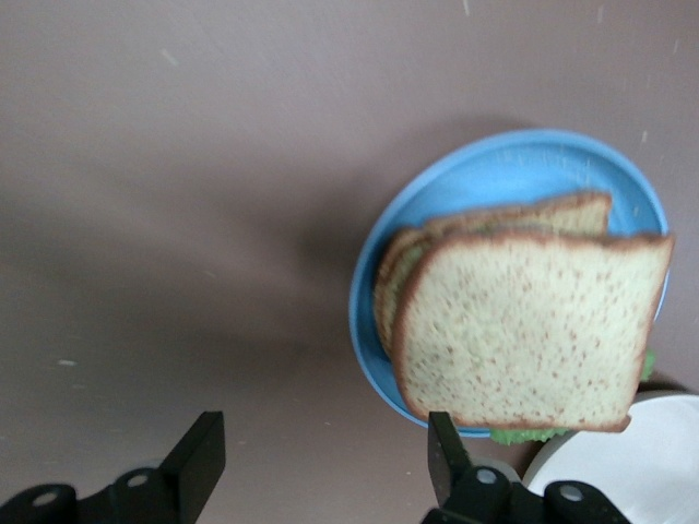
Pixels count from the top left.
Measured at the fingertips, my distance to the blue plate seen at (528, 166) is 7 inches.
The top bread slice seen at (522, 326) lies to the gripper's right.
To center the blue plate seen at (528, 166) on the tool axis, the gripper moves 4 inches right and 4 inches up.
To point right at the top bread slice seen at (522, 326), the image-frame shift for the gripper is up.
